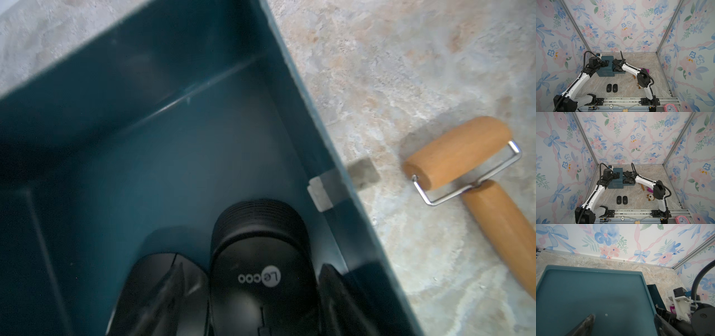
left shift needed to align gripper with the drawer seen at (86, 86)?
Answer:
Yes
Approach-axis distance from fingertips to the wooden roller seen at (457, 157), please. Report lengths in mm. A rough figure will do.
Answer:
65 mm
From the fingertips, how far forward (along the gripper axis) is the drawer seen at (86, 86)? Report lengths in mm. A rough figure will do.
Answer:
48 mm
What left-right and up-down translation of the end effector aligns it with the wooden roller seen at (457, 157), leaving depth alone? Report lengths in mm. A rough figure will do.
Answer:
147 mm to the right, 33 mm up
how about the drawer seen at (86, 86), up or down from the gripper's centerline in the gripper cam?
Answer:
Up
